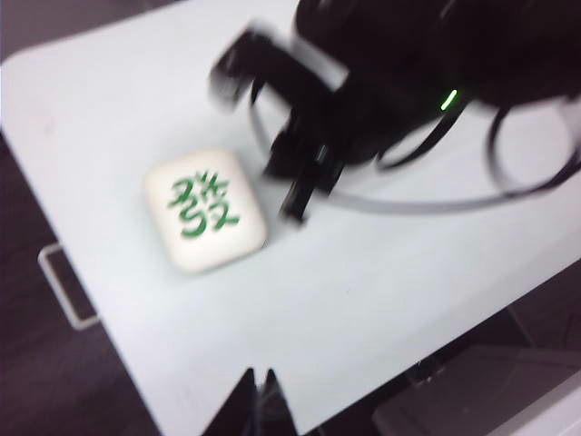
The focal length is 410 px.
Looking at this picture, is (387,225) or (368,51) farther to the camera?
(387,225)

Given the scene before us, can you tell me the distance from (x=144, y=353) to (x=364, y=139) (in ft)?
0.910

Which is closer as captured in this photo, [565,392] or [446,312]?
[565,392]

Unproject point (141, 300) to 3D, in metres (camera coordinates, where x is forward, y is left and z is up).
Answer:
(0.388, 0.147, -0.076)

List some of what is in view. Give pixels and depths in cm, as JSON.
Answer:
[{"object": "block", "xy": [206, 212], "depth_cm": 33.4}, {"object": "table", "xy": [381, 273], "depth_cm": 41.0}]

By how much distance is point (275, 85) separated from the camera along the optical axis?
276 mm

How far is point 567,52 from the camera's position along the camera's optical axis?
171mm

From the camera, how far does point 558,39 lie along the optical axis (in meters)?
0.171

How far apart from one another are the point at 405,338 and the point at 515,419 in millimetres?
108

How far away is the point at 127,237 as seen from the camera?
0.396 m

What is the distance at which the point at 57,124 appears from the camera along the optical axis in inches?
15.94

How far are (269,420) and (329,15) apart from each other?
0.179 meters

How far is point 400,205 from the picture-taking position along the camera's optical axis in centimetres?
42.3

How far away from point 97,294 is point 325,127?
0.872 ft

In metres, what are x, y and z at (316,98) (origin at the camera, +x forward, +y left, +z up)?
(0.275, -0.012, 0.080)

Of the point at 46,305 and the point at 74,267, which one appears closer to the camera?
the point at 74,267

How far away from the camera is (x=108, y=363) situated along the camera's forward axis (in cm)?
99.5

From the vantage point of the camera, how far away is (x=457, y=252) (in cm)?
42.0
